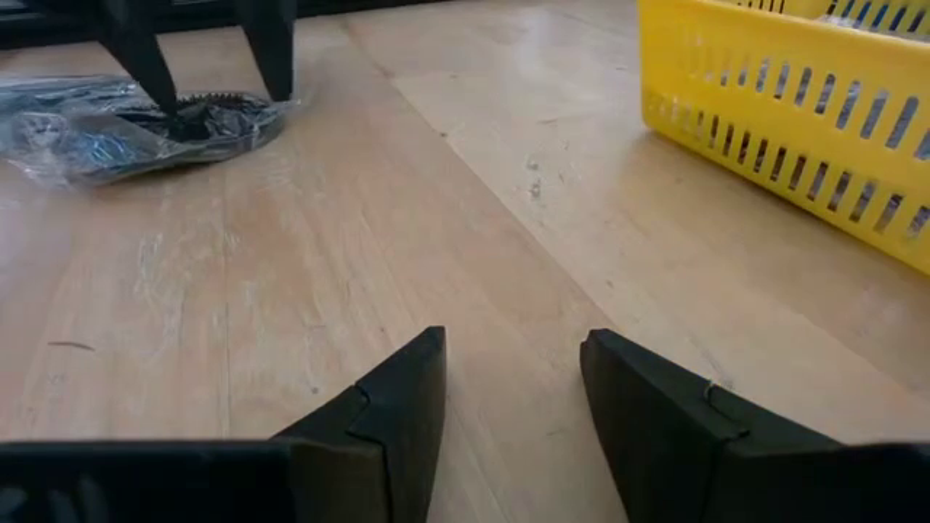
The camera is separated from the yellow bin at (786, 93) by 14 cm.
In its own frame, the gripper should go toward the yellow bin by 9 cm to the right and 5 cm up.
